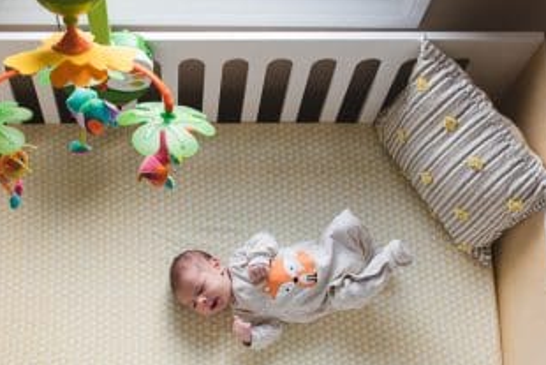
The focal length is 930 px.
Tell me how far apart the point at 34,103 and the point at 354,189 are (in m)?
0.65

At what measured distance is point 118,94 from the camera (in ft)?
5.00

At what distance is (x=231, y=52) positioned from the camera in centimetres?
162

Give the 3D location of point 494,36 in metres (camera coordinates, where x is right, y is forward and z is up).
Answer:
(0.38, 1.62, 0.25)

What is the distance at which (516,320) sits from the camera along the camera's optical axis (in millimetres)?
1680

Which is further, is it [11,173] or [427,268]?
[427,268]

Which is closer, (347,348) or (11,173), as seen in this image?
(11,173)

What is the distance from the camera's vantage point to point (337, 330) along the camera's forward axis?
172 centimetres

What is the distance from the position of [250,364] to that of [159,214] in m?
0.33

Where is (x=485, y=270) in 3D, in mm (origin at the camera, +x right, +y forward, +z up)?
(396, 1767, -164)

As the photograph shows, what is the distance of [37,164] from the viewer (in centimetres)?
177

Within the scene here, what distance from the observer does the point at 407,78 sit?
177 centimetres

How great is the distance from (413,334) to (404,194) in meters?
0.27

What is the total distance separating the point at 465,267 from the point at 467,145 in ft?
0.79

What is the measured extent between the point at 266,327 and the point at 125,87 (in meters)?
0.51

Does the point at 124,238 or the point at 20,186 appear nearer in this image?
the point at 20,186

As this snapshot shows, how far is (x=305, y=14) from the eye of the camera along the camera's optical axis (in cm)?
162

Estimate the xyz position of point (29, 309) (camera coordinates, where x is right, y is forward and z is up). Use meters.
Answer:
(-0.45, 1.67, -0.23)

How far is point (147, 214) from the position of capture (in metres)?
1.75

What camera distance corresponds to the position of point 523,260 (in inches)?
65.7

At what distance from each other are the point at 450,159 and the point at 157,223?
553 mm
